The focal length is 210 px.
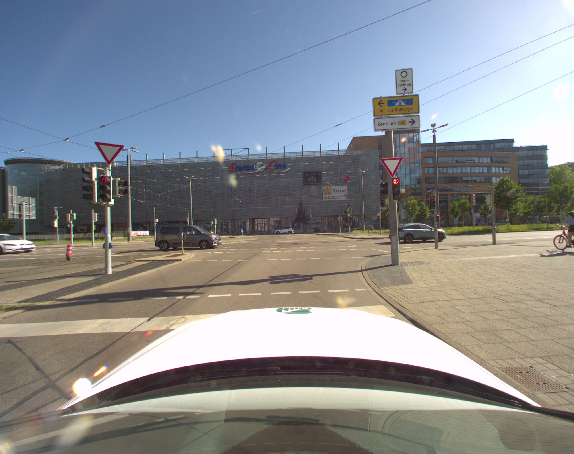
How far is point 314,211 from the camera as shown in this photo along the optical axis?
62343 millimetres

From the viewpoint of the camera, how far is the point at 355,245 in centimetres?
1617

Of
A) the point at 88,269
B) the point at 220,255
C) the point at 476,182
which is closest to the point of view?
the point at 88,269

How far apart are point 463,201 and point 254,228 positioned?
51.7 meters

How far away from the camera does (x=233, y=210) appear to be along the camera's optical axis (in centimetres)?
6370

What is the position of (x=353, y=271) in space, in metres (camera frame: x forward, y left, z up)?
(7.34, -2.14, -1.53)

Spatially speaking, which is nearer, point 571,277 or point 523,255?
point 571,277

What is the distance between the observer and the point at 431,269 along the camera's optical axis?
6739 millimetres

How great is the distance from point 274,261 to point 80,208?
284 ft

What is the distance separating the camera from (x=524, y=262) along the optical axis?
695cm

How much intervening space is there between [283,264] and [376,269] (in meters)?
3.57

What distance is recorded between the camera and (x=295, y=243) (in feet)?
60.7

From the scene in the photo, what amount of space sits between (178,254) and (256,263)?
523 cm

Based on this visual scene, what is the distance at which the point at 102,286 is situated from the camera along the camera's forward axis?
5.68m

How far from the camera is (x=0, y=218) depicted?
6753 cm

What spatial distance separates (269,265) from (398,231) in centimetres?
1226

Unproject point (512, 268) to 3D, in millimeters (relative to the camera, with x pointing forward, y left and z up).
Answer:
(6276, -6484, -1222)

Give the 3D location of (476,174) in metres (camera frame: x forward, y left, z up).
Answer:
(67.40, -58.07, 15.99)

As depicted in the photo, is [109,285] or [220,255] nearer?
[109,285]

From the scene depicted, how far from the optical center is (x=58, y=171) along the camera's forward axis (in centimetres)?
6955

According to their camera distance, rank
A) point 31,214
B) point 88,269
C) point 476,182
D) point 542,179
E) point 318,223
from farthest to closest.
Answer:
point 542,179 → point 476,182 → point 318,223 → point 31,214 → point 88,269

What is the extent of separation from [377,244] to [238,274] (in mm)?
12017

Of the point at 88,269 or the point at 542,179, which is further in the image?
the point at 542,179
